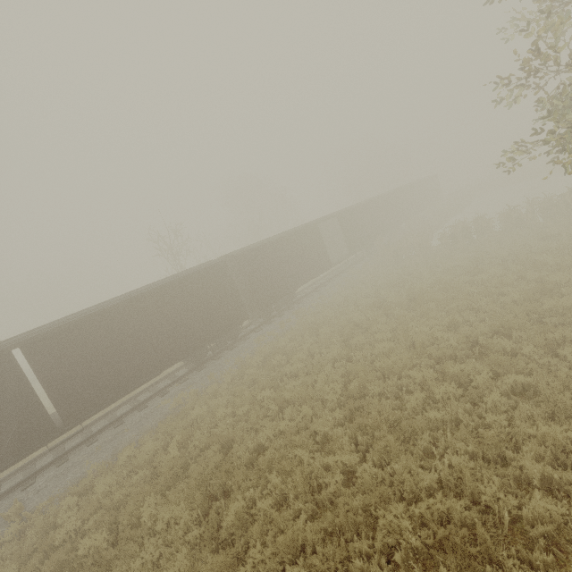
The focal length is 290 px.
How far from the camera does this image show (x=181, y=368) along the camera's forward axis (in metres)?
16.0

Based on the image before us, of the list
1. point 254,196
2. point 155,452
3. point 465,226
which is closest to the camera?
point 155,452

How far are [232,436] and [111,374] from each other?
6.23m

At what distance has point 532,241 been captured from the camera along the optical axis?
15.1 metres

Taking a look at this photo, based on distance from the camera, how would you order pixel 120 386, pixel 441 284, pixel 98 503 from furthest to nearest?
pixel 441 284 > pixel 120 386 > pixel 98 503

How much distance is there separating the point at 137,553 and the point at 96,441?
263 inches

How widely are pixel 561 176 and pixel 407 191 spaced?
18390mm

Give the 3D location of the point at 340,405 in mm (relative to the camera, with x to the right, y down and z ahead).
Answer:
(1678, 3703, 8875)

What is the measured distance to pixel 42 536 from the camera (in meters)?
8.06

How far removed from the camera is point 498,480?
16.2 feet

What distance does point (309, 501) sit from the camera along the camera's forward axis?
607 centimetres

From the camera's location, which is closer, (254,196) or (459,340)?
(459,340)

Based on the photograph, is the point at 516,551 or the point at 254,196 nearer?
the point at 516,551

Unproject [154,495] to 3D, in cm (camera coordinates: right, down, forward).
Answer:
(-357, 567, 774)

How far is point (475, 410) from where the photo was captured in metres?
6.71

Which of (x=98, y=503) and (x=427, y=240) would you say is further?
(x=427, y=240)

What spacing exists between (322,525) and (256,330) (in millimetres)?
12689

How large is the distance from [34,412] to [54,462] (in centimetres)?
247

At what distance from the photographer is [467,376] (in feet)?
25.3

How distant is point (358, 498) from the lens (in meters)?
5.66

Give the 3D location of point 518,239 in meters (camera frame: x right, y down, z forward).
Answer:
(13.15, -2.65, 16.16)

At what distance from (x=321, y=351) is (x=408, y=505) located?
7.16 meters
